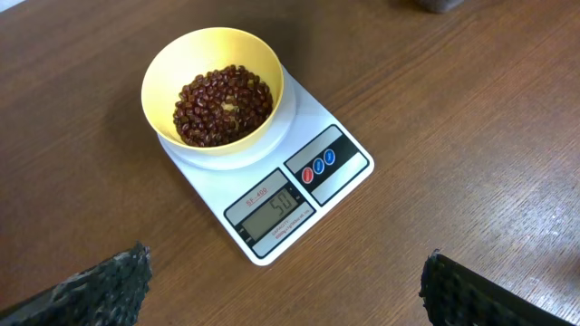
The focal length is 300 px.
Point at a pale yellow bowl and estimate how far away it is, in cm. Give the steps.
Pixel: (213, 86)
Opposite edges: (147, 70), (277, 107)
Span in the image = sqrt((277 - 147)^2 + (107 - 70)^2) = 135 px
Real span ≈ 11.8 cm
Distance from the camera = focal length * real span / span in the image = 300 * 11.8 / 135 = 26.2 cm
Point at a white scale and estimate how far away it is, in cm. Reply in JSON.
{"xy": [299, 196], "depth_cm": 27.9}
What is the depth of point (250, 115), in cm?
27.7
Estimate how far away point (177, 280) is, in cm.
27.0
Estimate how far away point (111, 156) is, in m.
0.317
